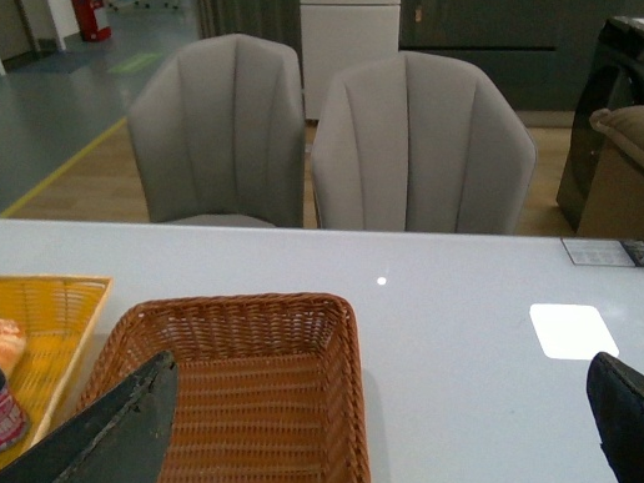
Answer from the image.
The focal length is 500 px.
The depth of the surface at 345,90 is 1.006 metres.
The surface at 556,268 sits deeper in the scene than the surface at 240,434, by 0.263 metres.
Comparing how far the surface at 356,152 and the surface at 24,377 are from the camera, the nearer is the surface at 24,377.
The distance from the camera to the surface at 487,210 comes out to 1.057 metres.
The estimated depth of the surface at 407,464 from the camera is 0.443 metres.
